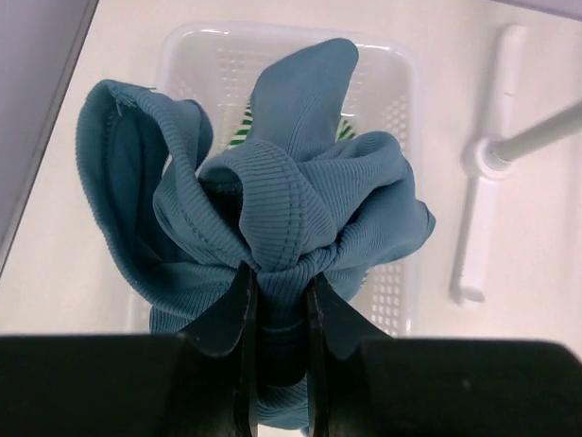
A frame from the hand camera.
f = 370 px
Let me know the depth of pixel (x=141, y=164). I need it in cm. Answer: 15.1 cm
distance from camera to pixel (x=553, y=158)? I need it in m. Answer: 0.473 m
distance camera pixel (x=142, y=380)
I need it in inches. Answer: 1.3 in
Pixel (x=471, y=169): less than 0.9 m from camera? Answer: Yes
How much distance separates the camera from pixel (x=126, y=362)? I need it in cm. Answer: 3.3 cm
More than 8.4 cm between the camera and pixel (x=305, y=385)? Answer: Yes
